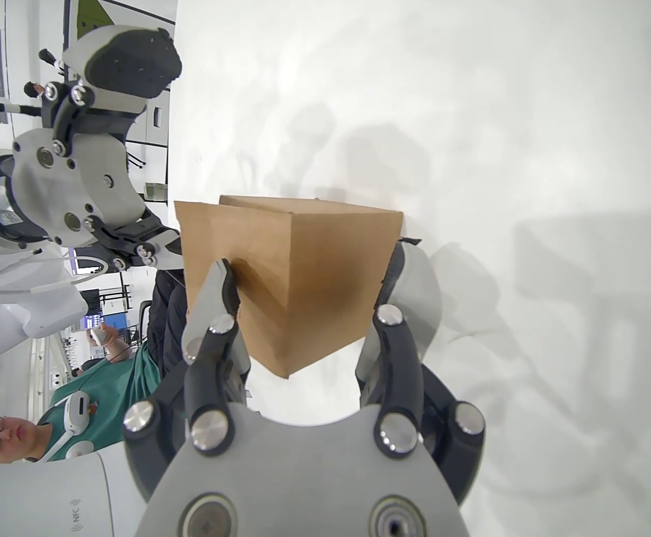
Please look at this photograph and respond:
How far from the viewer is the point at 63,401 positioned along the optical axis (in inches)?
29.99

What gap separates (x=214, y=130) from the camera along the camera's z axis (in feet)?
1.132

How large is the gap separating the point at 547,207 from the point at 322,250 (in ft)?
0.322

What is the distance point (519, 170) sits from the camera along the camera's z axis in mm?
111

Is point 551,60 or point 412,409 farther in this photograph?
point 551,60

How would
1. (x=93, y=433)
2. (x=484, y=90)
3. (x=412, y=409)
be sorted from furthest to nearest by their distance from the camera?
(x=93, y=433), (x=484, y=90), (x=412, y=409)

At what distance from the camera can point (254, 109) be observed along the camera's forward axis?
0.863ft

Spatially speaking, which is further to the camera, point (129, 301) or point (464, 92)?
point (129, 301)

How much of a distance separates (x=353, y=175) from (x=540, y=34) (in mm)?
116

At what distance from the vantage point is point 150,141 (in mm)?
1428

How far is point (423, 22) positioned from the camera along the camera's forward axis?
0.416ft

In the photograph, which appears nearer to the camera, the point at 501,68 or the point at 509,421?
the point at 501,68

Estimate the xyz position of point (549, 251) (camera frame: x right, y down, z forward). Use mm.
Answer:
(96, -7, 107)

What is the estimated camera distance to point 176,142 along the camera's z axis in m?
0.476

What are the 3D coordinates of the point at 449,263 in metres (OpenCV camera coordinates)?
(0.067, -0.003, 0.140)

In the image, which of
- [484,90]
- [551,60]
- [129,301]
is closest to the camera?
[551,60]

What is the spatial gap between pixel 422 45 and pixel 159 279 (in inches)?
40.23

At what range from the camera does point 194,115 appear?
1.290 feet

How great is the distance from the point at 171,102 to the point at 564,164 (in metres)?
0.631

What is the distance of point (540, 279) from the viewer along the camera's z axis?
11.1 centimetres

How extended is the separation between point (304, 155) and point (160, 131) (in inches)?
69.03

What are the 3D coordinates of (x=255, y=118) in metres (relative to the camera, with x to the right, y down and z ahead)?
(-0.079, -0.165, 0.264)

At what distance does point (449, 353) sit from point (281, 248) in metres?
0.116
